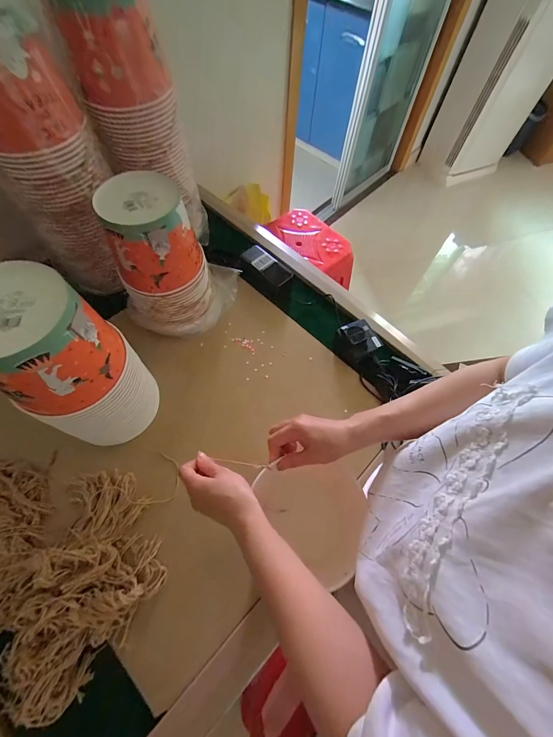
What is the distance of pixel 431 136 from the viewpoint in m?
2.002

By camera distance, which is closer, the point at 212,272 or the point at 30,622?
the point at 30,622

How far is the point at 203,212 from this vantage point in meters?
0.753

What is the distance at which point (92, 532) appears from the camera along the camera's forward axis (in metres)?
0.479

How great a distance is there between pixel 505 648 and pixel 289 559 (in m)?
0.209

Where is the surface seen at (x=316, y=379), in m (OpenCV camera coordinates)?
(0.083, 0.022, 0.638)

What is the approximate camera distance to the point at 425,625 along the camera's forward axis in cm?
22.0

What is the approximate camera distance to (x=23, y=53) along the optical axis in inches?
15.51

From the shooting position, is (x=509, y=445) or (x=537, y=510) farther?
(x=509, y=445)

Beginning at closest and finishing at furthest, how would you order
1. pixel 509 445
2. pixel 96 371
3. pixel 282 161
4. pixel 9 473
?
pixel 509 445 → pixel 96 371 → pixel 9 473 → pixel 282 161

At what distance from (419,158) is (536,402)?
8.331ft

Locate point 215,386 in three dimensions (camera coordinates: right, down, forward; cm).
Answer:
(-12.2, 3.6, 62.4)

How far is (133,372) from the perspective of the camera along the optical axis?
52.3cm

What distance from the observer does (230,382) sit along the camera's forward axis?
0.631 meters

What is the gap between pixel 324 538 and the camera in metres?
0.487

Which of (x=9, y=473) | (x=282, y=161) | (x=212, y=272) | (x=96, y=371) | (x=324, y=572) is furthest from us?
(x=282, y=161)

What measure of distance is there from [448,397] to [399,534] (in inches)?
6.92

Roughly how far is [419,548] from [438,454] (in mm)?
99

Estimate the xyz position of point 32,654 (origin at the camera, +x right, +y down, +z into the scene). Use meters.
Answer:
(-0.309, 0.363, 0.394)

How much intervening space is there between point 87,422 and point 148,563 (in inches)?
9.35

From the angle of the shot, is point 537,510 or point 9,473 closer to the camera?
point 537,510

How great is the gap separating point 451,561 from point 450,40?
6.950 feet

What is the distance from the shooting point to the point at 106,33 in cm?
45.4
